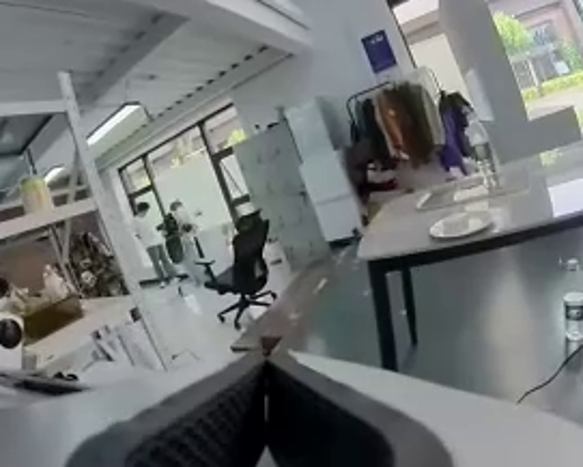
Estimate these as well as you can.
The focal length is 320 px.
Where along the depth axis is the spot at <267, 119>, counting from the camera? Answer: 4.21m
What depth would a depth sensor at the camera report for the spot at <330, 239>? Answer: 3.91m
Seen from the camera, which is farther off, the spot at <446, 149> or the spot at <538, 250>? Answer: the spot at <446, 149>
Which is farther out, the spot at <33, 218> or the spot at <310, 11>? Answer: the spot at <310, 11>
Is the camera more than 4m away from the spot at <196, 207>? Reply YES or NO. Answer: YES
